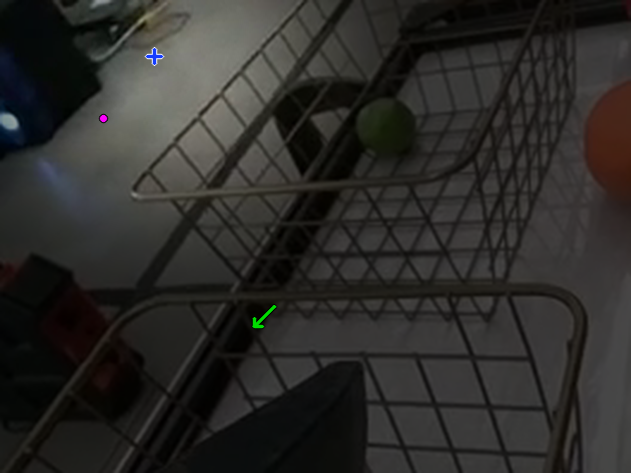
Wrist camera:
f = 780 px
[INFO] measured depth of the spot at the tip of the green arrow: 1.8 feet
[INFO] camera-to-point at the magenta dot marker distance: 11.1 feet
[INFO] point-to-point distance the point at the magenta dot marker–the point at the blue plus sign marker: 1.6 feet
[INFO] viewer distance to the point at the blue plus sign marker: 12.3 feet
